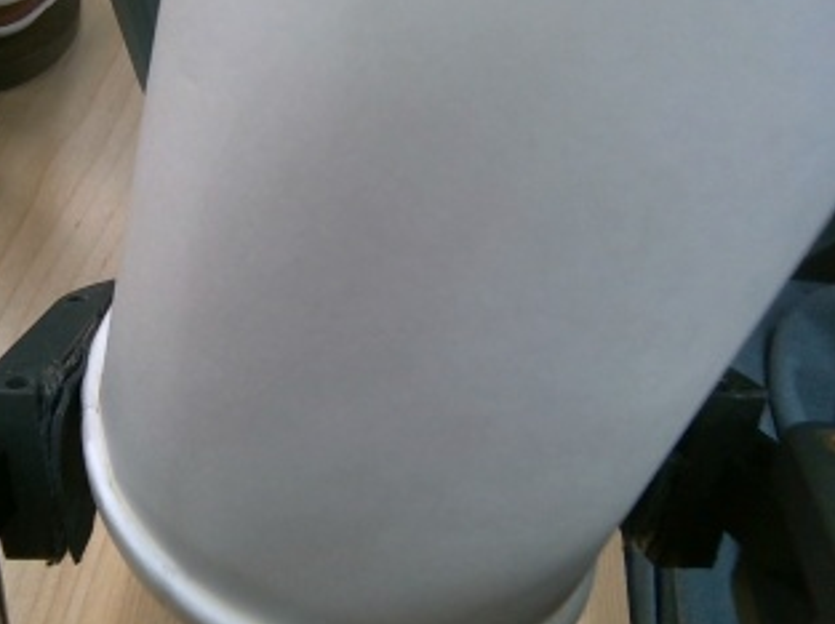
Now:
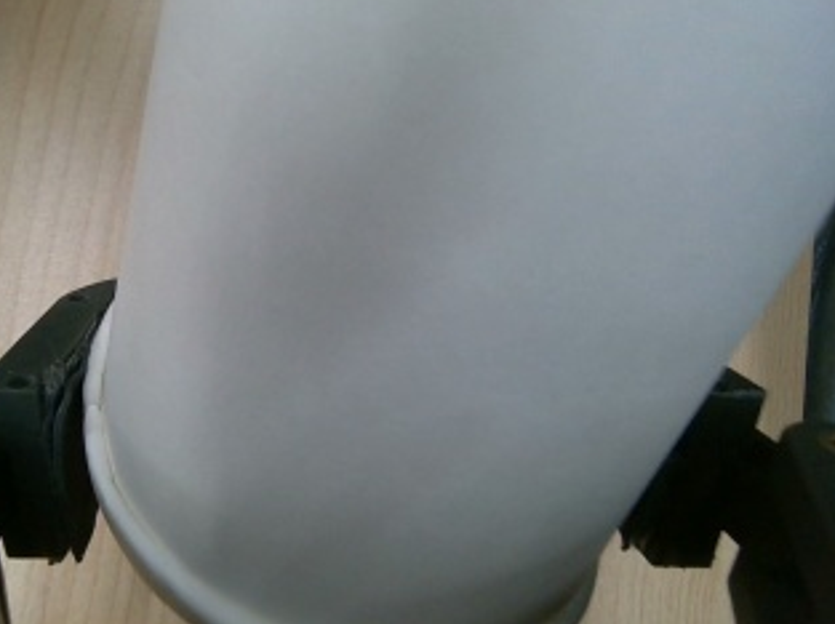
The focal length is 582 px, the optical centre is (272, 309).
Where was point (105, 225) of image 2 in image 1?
hidden
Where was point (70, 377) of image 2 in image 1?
on the gripper
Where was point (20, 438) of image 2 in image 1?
on the gripper
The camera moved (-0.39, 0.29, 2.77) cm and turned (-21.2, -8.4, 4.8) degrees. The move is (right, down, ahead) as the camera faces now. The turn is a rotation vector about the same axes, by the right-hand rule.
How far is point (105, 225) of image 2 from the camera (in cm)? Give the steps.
Same point in image 1: hidden, so can't triangulate
Depth ≈ 15.3 cm
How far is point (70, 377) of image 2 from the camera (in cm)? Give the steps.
Same point in image 1: it moves with the camera, so can't triangulate
Depth ≈ 7.6 cm
